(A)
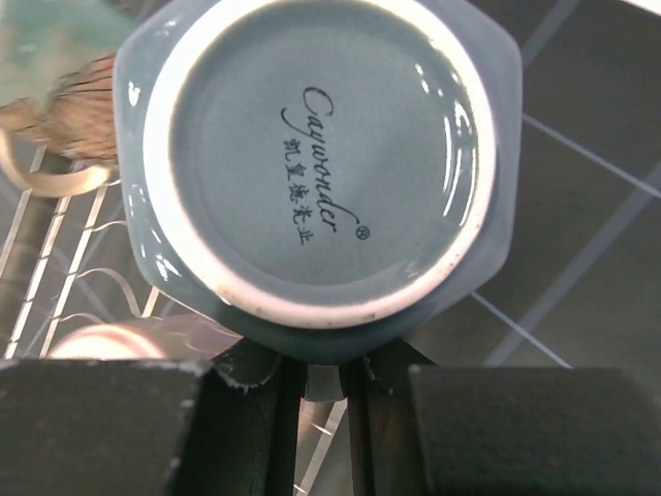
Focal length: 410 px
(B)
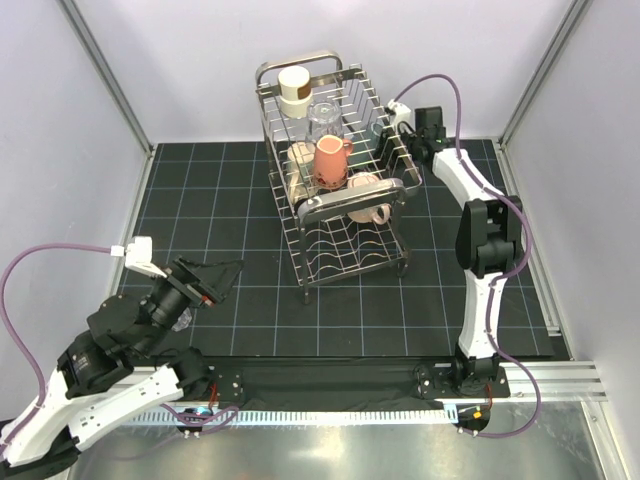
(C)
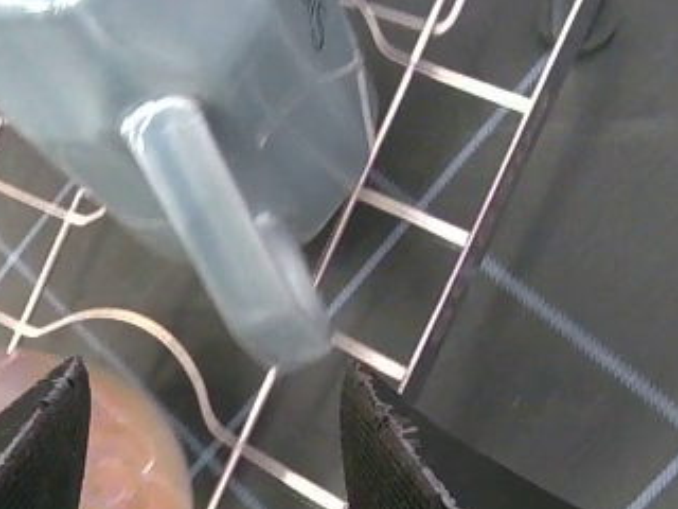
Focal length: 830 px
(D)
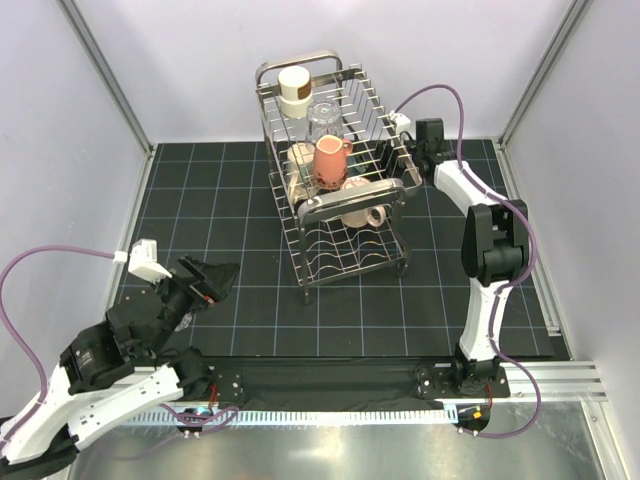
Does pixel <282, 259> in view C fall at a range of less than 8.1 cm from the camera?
No
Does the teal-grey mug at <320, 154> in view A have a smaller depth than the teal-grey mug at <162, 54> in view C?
Yes
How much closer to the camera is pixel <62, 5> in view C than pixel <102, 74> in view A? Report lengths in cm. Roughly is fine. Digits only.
6
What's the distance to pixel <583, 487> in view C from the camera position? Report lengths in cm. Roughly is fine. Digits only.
25
